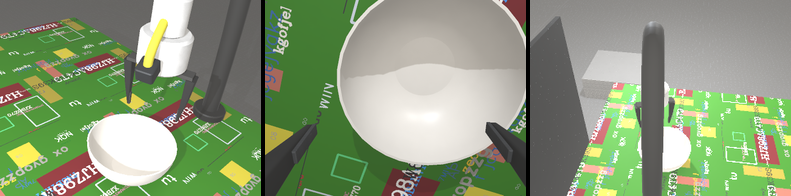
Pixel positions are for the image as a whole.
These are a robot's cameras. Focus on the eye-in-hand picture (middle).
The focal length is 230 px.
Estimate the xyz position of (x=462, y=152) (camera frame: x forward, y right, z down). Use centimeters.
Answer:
(26.2, 7.5, 6.1)

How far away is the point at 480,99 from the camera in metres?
0.281

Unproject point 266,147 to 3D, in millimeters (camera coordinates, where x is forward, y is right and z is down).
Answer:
(342, -192, 73)

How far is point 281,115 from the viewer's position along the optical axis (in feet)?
1.056

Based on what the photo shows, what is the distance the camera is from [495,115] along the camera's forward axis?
26.2cm

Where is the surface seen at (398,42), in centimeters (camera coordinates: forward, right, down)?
(27.6, 0.4, -6.7)

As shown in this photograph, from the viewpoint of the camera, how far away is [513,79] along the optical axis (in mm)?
244

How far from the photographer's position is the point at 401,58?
0.939 feet

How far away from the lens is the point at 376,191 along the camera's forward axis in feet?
1.219

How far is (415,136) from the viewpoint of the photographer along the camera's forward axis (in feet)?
0.952

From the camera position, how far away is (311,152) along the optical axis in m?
0.345

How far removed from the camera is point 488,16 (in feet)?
0.746

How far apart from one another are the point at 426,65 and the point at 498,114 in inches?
3.96
